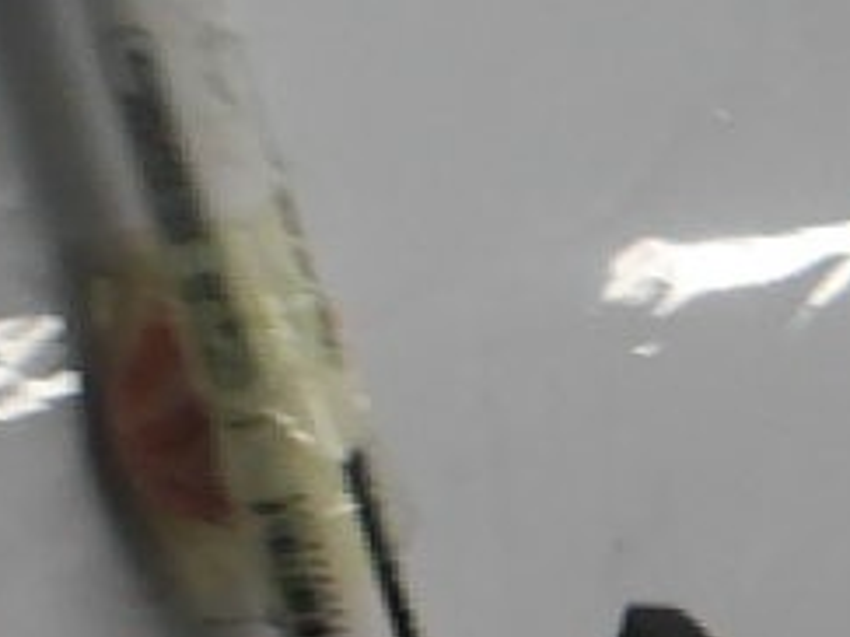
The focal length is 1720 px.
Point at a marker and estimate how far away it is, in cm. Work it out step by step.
Location: (267, 369)
Endpoints: (191, 373), (334, 329)
Size in the image = √((334 − 191)² + (373 − 329)²) = 150 px
Physical size ≈ 1.7 cm
Distance from the camera = focal length × physical size / size in the image = 1720 × 1.7 / 150 = 19.5 cm
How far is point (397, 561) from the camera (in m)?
0.196
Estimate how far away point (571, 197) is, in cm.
22.7
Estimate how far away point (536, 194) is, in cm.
22.5
